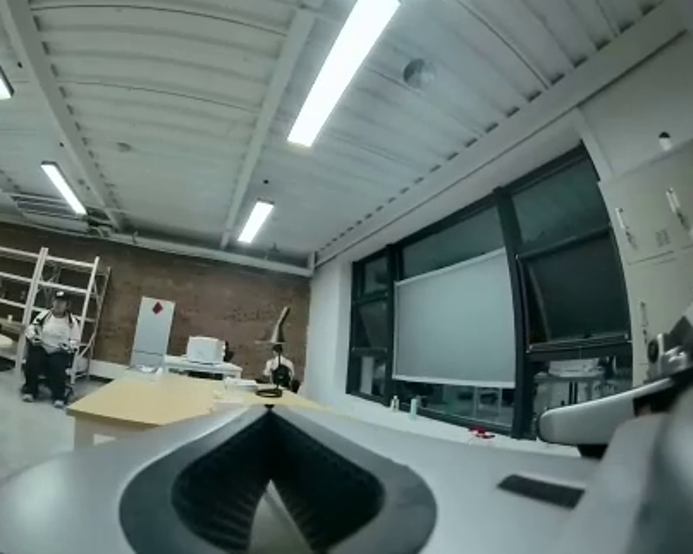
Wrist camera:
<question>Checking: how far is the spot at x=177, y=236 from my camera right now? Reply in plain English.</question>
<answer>I'd estimate 4.1 m.</answer>
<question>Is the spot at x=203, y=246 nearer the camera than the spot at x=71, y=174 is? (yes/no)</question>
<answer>no</answer>
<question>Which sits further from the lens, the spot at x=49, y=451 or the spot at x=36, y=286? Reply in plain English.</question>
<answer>The spot at x=36, y=286, by depth.</answer>
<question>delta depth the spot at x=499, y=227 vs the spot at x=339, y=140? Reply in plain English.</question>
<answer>0.4 m more distance.</answer>
